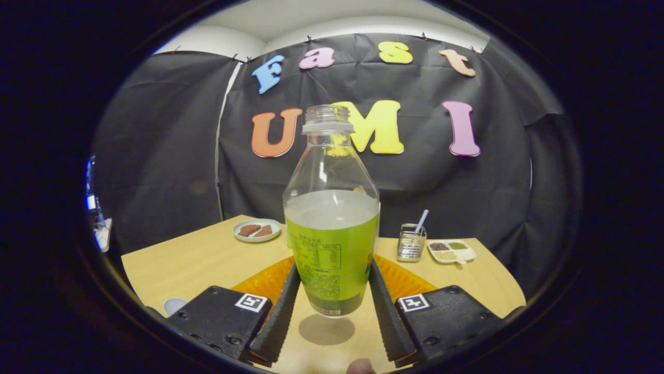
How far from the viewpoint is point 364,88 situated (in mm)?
631

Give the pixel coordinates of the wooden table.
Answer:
[192,260]

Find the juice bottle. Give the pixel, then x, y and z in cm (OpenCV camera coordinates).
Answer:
(332, 218), at (-0.2, 1.8, 9.0)

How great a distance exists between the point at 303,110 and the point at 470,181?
2.843 ft

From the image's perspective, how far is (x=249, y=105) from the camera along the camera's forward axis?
827mm

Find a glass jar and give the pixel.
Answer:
(411,243)

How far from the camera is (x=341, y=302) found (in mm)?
111

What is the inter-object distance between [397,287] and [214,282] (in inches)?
17.40

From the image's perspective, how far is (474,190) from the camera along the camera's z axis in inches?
21.23

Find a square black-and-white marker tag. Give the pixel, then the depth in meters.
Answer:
[252,302], 0.060 meters

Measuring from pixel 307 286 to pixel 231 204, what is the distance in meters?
1.038

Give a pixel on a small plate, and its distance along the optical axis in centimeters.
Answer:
[256,230], 62.7 centimeters

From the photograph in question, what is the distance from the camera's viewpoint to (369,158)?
2.205 feet

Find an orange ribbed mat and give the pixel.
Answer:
(401, 280)

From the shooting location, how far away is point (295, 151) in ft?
2.502

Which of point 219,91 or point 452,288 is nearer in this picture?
point 452,288

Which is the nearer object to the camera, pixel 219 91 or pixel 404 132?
pixel 404 132

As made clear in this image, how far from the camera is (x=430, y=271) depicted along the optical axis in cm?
36.2

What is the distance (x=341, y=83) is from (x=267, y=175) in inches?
25.93

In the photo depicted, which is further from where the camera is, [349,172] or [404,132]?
[404,132]

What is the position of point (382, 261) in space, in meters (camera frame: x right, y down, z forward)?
(0.039, 0.070, 0.128)

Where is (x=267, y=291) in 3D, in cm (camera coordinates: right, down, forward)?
(-4.5, 7.5, 8.2)

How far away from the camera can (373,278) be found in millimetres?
113
